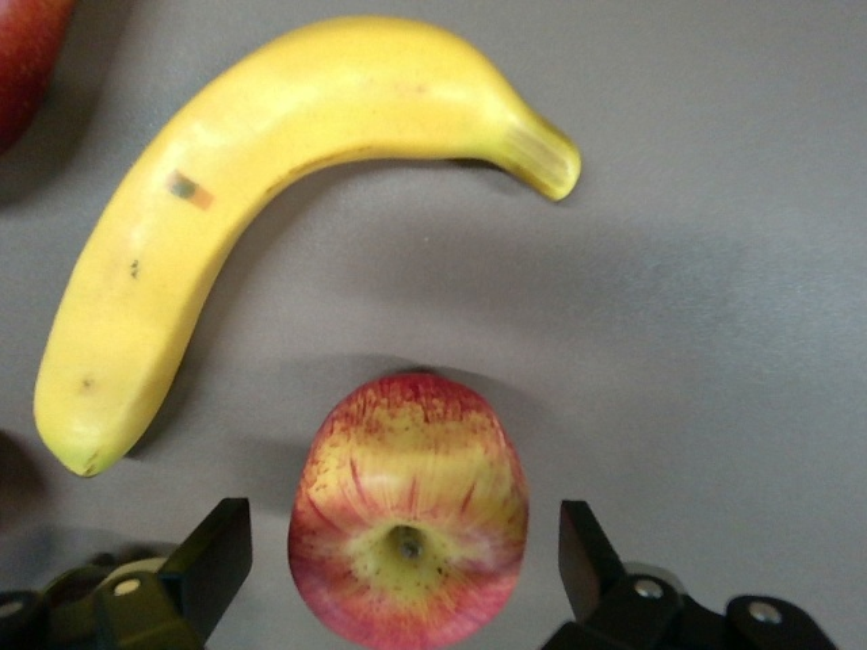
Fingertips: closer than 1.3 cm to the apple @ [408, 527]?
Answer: No.
